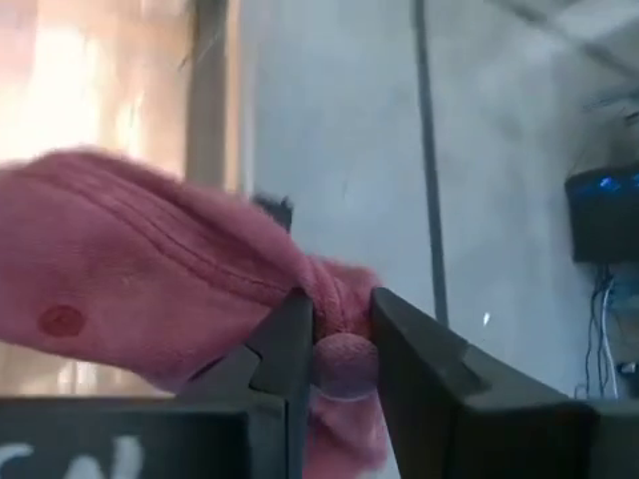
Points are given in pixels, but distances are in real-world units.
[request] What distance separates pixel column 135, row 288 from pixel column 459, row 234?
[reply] approx. 1.92 m
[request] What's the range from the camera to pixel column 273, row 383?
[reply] approx. 0.06 m
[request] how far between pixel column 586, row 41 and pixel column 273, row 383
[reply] approx. 3.48 m
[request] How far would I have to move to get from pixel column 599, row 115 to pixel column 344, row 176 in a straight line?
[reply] approx. 2.17 m
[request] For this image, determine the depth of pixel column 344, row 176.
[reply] approx. 1.56 m
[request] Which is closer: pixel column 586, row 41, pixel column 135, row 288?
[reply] pixel column 135, row 288
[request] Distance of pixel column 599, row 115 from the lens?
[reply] approx. 2.83 m
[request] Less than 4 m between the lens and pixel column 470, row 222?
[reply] yep
